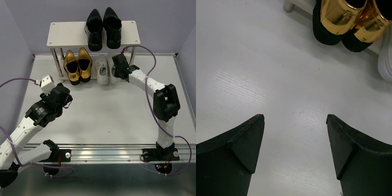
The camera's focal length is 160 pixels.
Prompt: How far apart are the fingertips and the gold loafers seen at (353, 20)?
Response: I estimate 22.3 cm.

